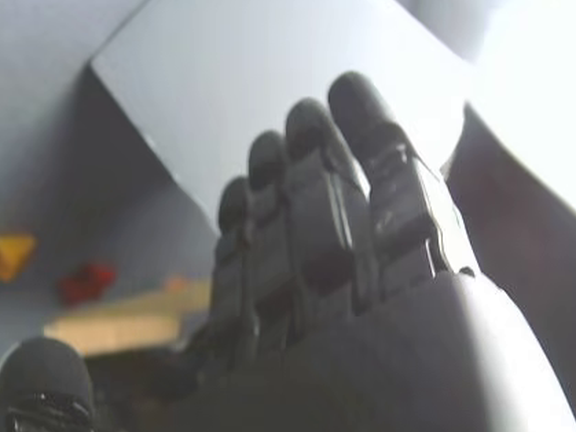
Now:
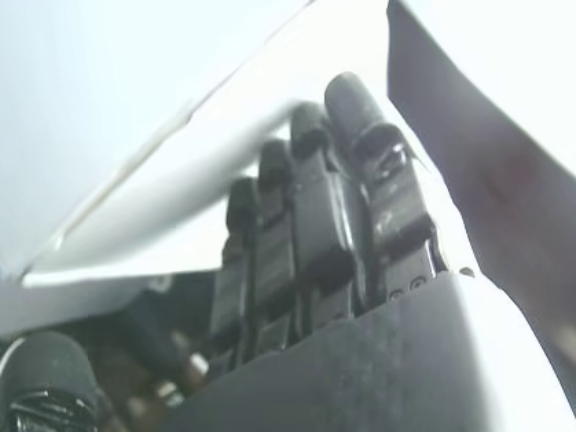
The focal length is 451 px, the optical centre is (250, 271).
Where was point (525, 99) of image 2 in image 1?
[552, 169]
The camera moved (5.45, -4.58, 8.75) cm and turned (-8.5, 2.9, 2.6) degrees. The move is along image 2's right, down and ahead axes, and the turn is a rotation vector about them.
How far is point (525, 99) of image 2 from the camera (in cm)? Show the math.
In image 1: (552, 169)
Lens distortion: small
With the camera's turn undone = (552, 169) rotated by (8.5, -2.9, -2.6) degrees = (527, 87)
Shift in y = 87 − 99 = -12 px
Pixels from centre = 87 − 271 = -184 px
Depth = (focal length × move down − pixels from centre × move ahead) / shift = (451 × (-4.58) − (-184) × 8.75) / (-12) = (-2065.58 − (-1610)) / (-12) = -455.58 / (-12) = 38.0 cm
